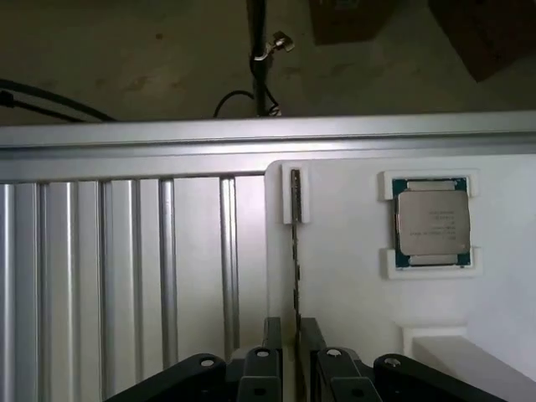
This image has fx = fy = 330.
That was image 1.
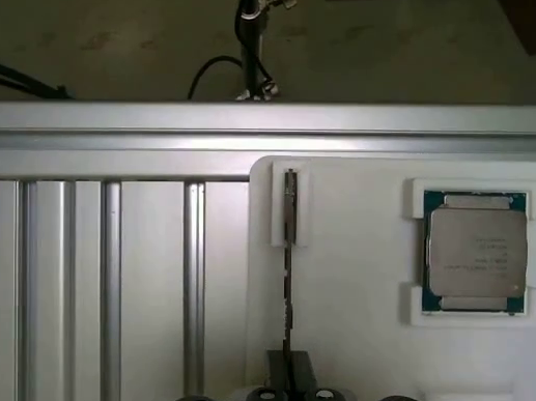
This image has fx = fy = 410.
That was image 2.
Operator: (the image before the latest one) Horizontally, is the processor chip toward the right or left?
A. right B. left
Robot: A. right
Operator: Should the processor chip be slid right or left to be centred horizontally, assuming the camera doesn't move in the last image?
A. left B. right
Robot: A. left
